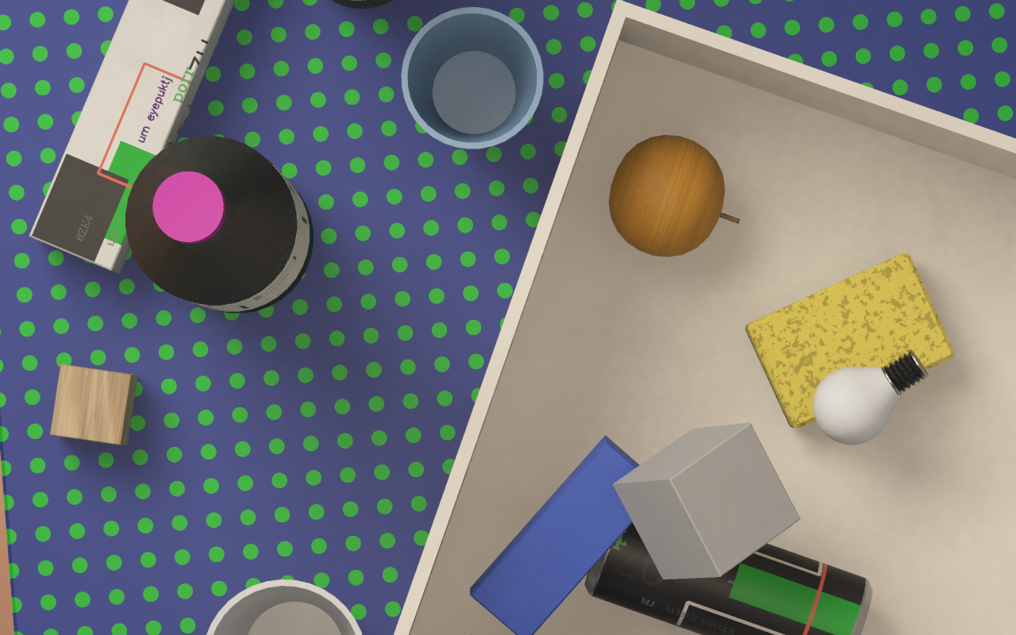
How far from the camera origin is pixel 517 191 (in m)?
1.96

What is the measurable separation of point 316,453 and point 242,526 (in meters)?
0.05

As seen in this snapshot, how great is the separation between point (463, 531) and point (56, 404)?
211 millimetres

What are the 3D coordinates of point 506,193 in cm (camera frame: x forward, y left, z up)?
(196.4, 0.1, 6.2)

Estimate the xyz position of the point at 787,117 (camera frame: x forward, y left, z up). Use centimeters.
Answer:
(196.1, -13.9, 10.0)

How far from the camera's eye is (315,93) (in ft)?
6.45

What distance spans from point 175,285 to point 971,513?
440 millimetres

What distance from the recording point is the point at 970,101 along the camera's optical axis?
1964mm

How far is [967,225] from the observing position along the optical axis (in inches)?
77.17

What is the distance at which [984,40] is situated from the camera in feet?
6.45

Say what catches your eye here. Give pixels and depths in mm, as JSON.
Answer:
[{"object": "can", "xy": [736, 596], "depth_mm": 1903}, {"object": "bulb", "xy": [863, 398], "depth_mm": 1893}]

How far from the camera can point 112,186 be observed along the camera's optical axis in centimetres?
192.1

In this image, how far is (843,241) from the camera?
77.16 inches

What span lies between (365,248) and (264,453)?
0.374ft

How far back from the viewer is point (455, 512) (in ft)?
6.42
